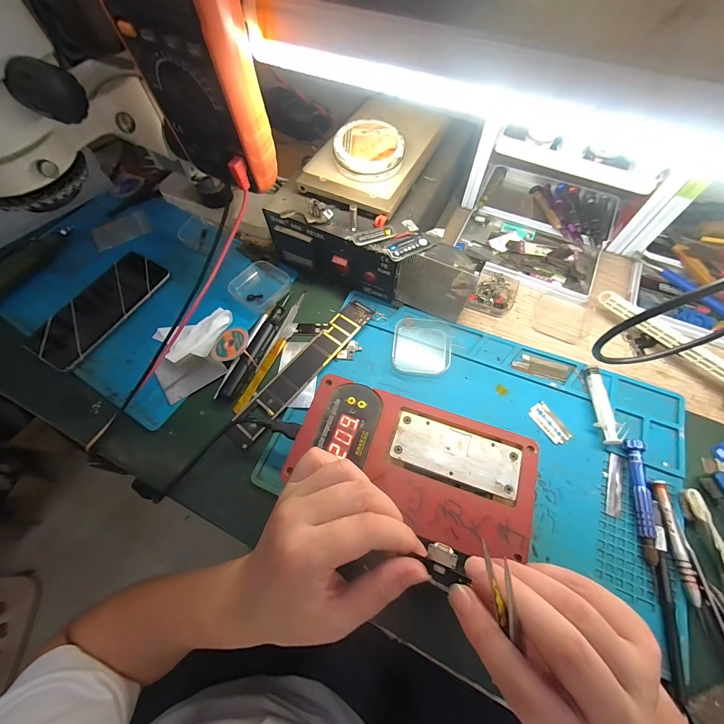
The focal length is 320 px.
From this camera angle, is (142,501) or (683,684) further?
(142,501)

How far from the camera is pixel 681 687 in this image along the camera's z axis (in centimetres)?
23.2

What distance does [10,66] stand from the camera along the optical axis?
0.199 metres

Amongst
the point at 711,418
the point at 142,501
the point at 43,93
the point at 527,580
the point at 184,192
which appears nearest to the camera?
the point at 527,580

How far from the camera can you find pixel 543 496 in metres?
0.297

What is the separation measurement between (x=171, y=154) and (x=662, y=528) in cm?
59.9

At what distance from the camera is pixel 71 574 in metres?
0.954

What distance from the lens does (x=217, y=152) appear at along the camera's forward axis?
0.264m

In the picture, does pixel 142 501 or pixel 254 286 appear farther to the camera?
pixel 142 501

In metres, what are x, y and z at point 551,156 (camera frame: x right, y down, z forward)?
(0.229, -0.248, 0.384)

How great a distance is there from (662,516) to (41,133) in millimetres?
597

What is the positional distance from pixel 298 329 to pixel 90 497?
1.069 metres

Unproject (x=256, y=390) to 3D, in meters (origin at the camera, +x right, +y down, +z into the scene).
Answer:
(-0.116, 0.031, 0.349)

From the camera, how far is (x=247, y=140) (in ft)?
0.800

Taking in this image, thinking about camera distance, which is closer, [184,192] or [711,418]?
[711,418]

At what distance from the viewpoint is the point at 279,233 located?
1.208ft

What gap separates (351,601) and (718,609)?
0.297m

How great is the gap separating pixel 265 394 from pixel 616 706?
32.1 centimetres

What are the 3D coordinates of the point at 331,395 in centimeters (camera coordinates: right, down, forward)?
(-2.7, 3.0, 28.5)

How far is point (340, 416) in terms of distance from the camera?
277 millimetres

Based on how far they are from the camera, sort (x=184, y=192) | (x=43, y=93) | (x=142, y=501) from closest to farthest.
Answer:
(x=43, y=93) < (x=184, y=192) < (x=142, y=501)

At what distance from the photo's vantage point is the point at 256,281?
416 mm

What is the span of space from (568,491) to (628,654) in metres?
0.160
